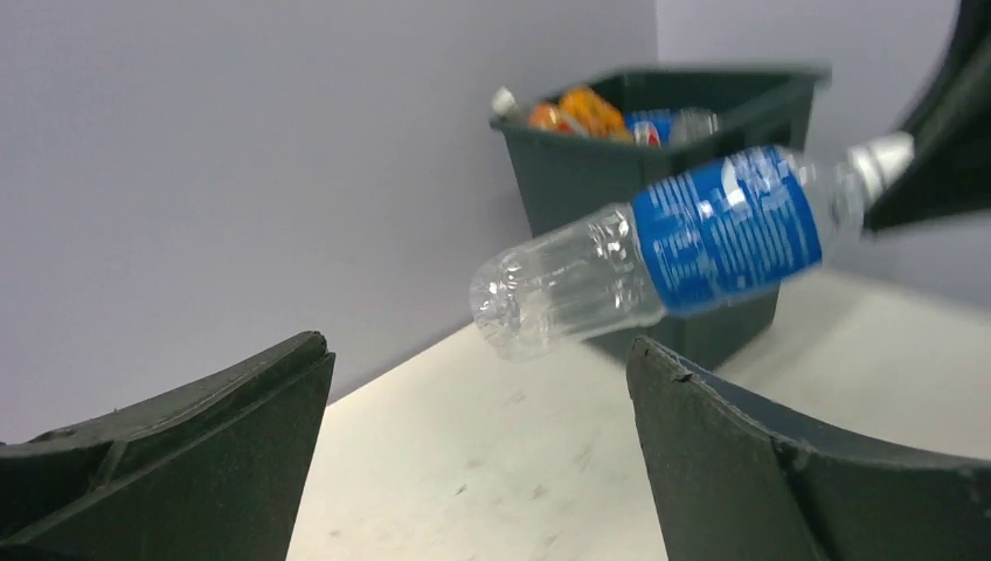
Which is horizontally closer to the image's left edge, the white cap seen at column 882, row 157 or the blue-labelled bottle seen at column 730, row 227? The blue-labelled bottle
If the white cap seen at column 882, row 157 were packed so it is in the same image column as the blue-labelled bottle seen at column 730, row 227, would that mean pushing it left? Yes
